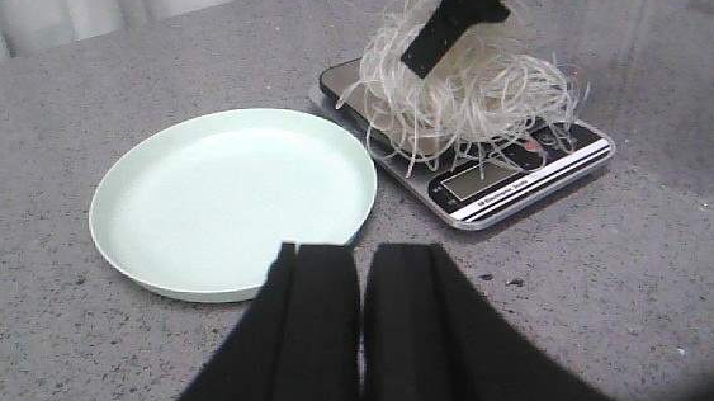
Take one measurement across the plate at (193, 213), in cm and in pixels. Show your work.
Actual size ≈ 17.9 cm
Opposite edges: (114, 267), (347, 132)
Size in pixels = √((347 − 114)² + (267 − 132)²) = 269 px
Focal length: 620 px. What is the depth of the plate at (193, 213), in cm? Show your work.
Distance from the camera = focal length × actual size ÷ size in pixels = 620 × 17.9 ÷ 269 = 41.3 cm
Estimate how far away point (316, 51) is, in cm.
60.9
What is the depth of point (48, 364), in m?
0.326
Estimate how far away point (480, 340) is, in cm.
8.1
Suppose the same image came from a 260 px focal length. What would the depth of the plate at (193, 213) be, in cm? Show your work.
Distance from the camera = focal length × actual size ÷ size in pixels = 260 × 17.9 ÷ 269 = 17.3 cm
